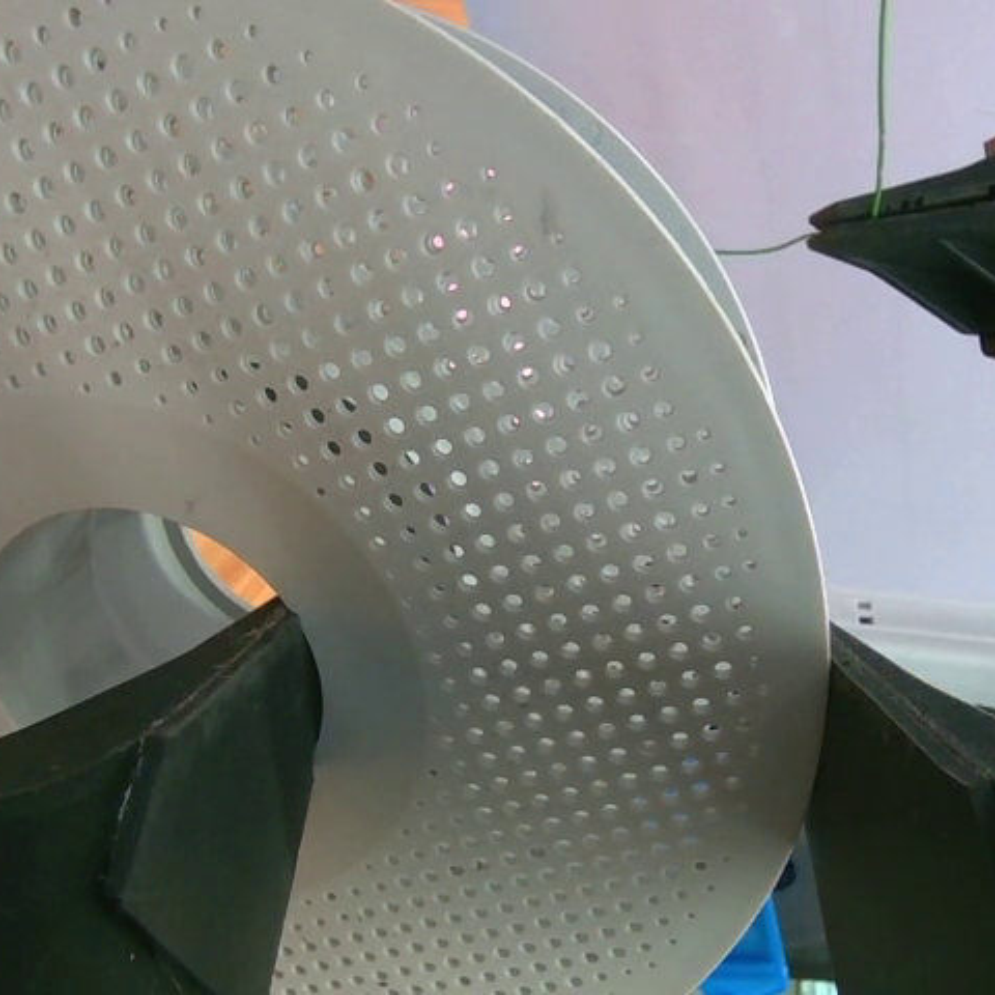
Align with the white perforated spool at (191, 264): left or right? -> left
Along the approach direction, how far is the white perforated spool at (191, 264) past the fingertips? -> 0.9 centimetres
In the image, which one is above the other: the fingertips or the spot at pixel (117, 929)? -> the fingertips
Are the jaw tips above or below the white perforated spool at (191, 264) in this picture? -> below
